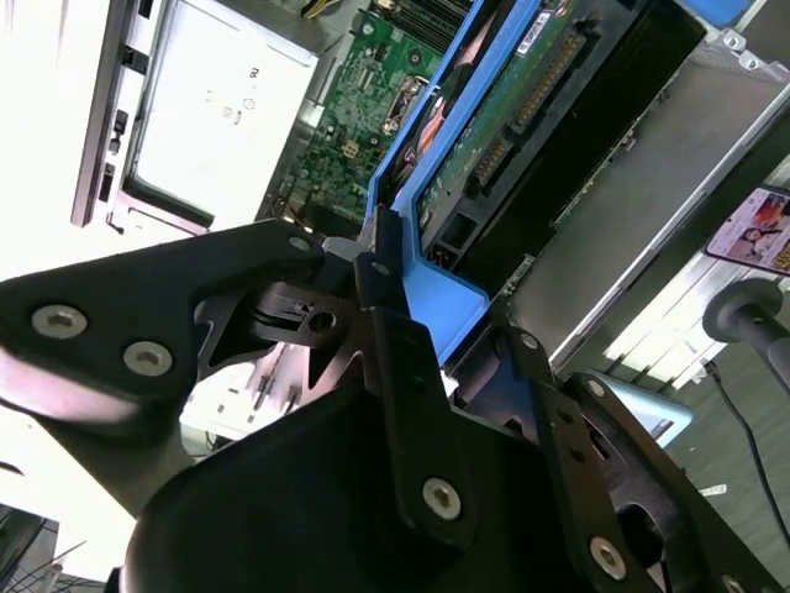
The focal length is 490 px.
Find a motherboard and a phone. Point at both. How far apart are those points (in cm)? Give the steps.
Motherboard: pixel (388, 68), depth: about 39.4 cm
Phone: pixel (753, 237), depth: about 47.6 cm
Offset in the image plane: about 38.1 cm
Depth offset = 47.6 - 39.4 = 8.2 cm
Total distance = sqrt(offset in the image plane^2 + depth offset^2) = sqrt(38.1^2 + 8.2^2) = 39.0 cm
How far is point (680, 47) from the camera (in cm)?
11.1
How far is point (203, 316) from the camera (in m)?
0.09
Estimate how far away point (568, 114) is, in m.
0.12
